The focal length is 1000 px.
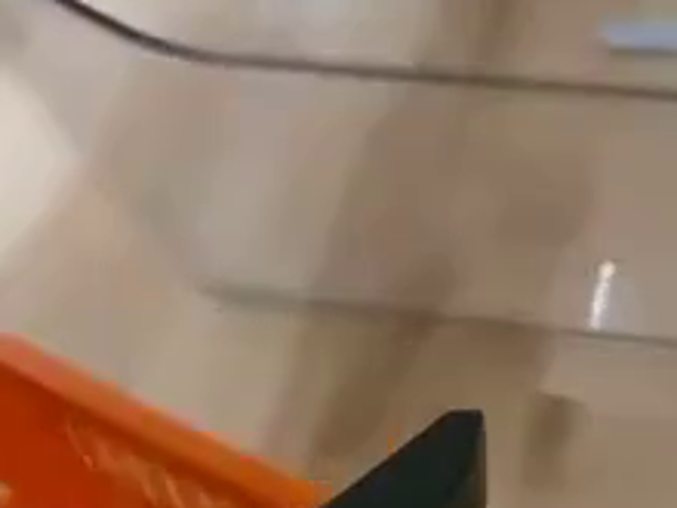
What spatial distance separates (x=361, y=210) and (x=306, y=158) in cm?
2.4

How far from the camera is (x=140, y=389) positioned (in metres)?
0.238

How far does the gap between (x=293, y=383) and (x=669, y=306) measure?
87 millimetres

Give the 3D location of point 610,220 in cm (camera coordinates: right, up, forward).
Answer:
(6.6, 0.8, 23.5)

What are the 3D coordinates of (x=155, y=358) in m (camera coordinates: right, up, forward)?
(-0.040, -0.024, 0.242)

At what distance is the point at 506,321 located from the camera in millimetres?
226

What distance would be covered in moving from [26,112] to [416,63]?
0.357 ft

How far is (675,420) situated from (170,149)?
15.1 cm

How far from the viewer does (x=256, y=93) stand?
0.936 ft

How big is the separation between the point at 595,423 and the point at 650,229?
5.3 centimetres

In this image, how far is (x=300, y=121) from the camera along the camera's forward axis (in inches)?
10.87

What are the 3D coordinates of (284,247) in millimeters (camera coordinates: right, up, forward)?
(-12, 1, 253)

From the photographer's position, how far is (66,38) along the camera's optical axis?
0.313m

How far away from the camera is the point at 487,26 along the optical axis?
28.3 cm

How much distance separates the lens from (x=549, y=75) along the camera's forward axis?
26.7 cm

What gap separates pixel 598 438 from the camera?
204 mm

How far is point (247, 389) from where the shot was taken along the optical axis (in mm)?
231
